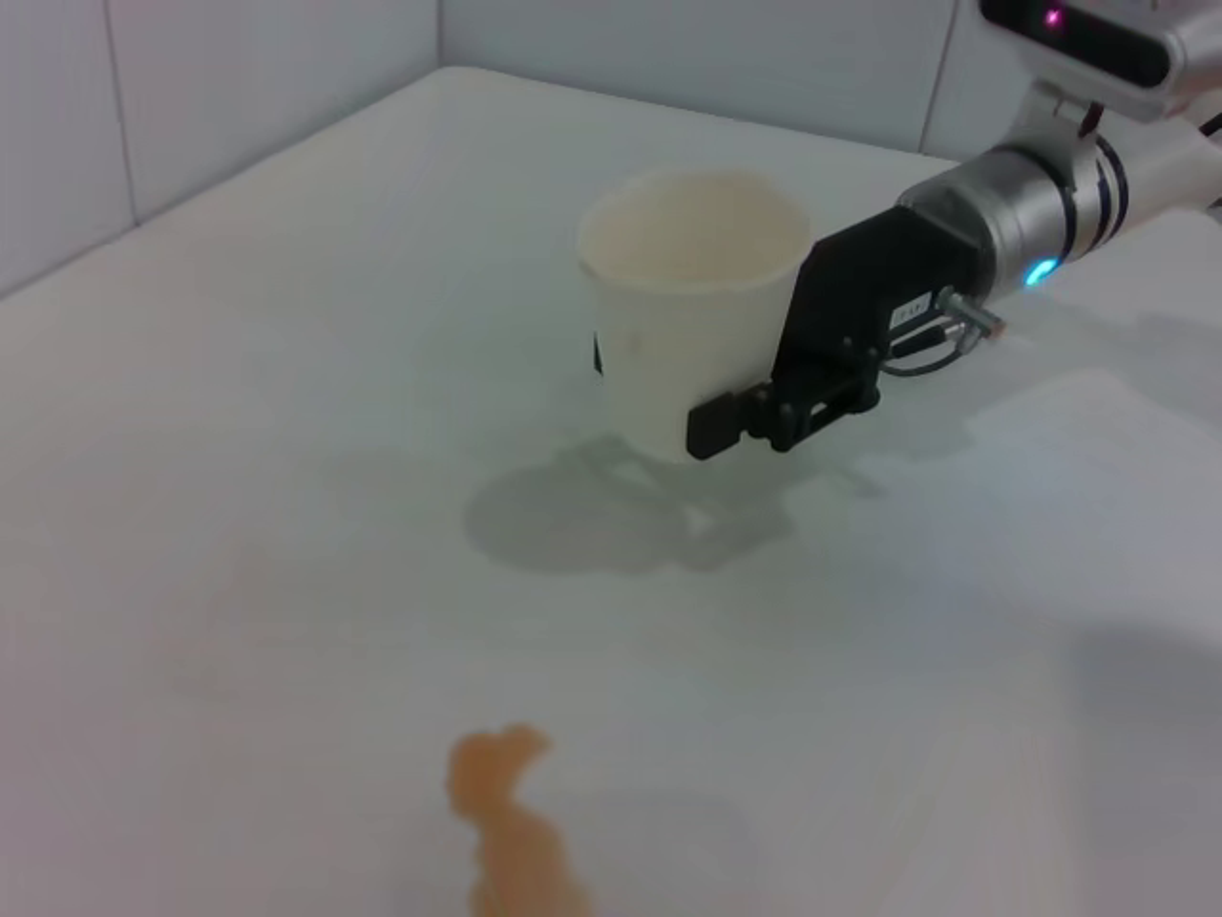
camera depth of the cup seen at (x=694, y=304):
36.8 cm
the cup seen at (x=694, y=304) measured length:
10.0 cm
estimated width of the cup seen at (x=694, y=304):
7.0 cm
